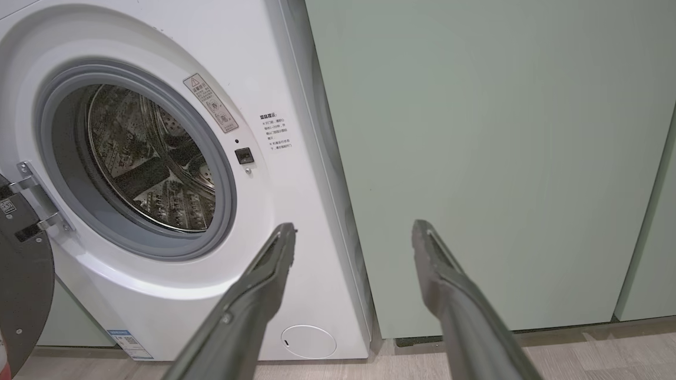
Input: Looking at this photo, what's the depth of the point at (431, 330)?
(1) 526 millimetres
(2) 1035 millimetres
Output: (1)
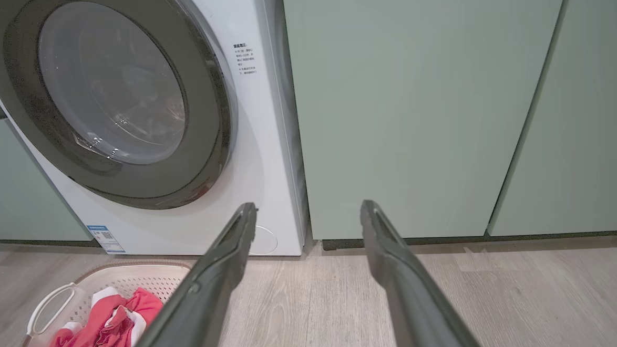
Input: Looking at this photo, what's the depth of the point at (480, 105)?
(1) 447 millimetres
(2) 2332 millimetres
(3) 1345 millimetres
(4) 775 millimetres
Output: (1)
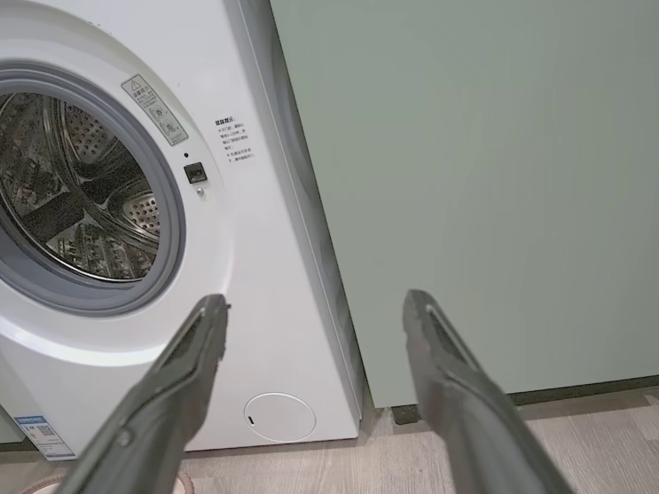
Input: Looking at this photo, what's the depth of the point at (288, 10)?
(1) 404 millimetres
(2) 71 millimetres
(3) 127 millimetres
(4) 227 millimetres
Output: (1)
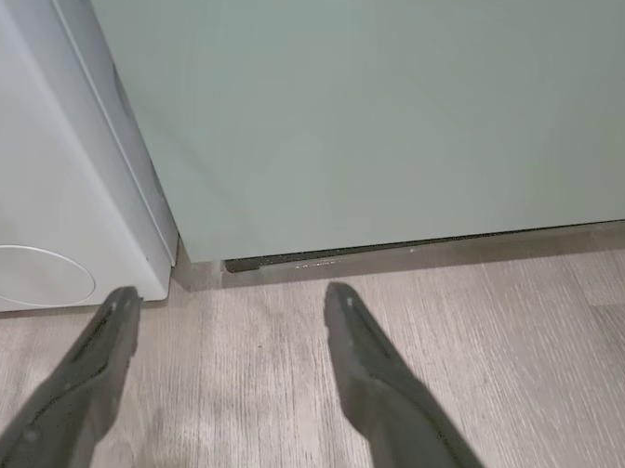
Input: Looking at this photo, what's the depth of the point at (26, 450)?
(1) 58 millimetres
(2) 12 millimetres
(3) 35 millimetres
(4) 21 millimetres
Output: (1)
